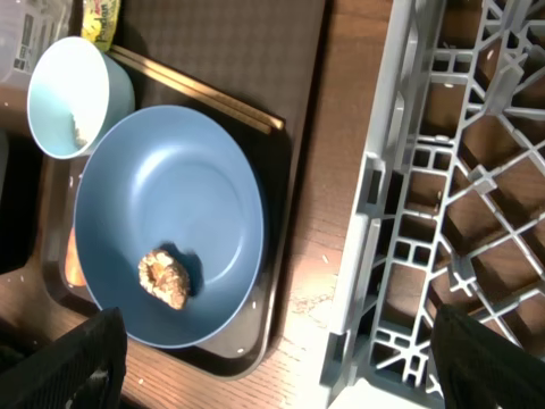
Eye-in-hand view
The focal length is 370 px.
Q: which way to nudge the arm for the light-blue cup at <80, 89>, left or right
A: Left
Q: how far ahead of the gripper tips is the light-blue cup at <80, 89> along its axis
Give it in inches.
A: Roughly 13.7 inches
